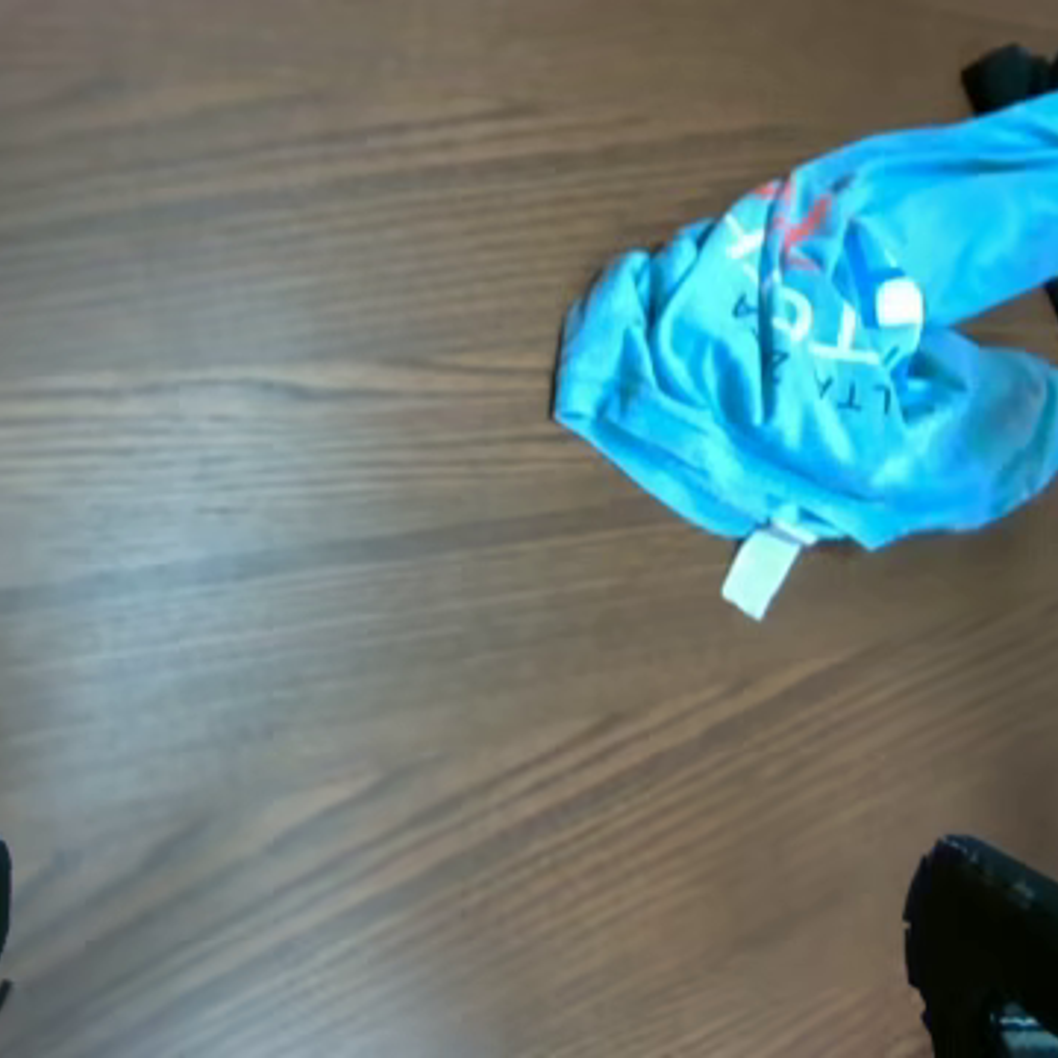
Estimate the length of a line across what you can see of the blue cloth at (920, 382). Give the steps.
Real span ≈ 21.2 cm
Edge pixels: (859, 141), (957, 528)
Span in the image = √((957 - 859)² + (528 - 141)²) = 399 px
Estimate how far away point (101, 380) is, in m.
0.35
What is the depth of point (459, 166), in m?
0.43
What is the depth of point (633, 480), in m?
0.44
